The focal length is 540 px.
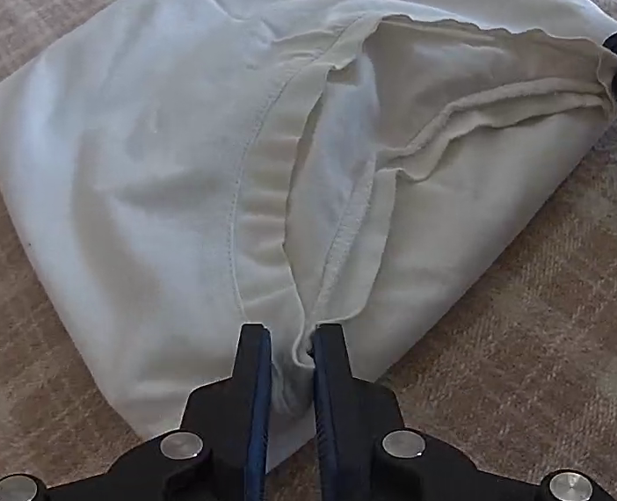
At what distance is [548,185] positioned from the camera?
6.26 inches

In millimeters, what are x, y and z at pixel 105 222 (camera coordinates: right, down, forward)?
(-61, -8, 155)

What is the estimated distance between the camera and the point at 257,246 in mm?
144

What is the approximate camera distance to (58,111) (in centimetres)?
18.5

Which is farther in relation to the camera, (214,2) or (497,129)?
(214,2)

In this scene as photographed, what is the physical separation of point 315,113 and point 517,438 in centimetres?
10.9

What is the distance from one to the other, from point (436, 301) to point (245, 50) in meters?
0.11

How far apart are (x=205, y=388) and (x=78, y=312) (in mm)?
68

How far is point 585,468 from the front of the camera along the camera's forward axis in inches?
4.73

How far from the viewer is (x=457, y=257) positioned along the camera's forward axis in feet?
0.47

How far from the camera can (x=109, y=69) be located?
190 millimetres

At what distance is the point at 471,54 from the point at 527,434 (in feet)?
0.39

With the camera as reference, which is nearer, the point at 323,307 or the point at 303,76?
the point at 323,307

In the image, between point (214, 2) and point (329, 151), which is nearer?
point (329, 151)

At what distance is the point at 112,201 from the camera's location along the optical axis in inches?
6.21

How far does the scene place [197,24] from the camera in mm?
194

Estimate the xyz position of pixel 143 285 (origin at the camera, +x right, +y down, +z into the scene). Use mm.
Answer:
(-45, 10, 142)

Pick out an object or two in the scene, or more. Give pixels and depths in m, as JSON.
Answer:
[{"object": "white garment", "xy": [214, 145], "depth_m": 0.162}]
